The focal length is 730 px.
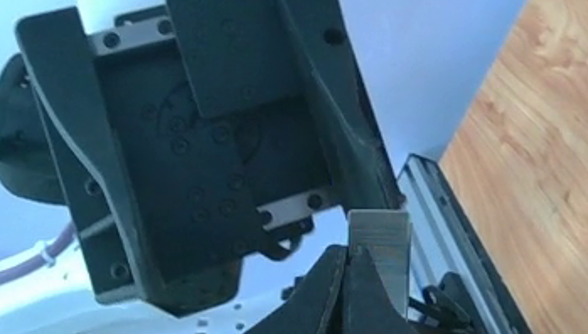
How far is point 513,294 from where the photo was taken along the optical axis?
0.535 m

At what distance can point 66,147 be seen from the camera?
0.257 m

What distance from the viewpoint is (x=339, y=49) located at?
0.247m

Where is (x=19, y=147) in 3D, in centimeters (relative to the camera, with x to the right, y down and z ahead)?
(-11.9, -0.9, 33.4)

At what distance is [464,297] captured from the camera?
58.8 centimetres

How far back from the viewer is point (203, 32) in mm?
263

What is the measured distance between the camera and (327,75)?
23.7 cm

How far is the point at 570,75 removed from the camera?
0.553 meters

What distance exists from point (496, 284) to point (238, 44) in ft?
1.269

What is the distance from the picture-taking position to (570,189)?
506 millimetres

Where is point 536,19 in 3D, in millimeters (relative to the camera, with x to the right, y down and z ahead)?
(219, -133, 632)

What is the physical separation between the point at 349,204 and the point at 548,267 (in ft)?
1.079

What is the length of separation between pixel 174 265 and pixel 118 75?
0.069 meters

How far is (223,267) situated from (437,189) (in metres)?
0.517

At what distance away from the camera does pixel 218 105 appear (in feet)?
0.846

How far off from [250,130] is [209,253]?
4.6 centimetres

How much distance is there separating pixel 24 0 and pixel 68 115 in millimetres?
510

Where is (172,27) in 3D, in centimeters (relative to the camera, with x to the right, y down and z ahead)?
(-4.2, -5.0, 26.5)
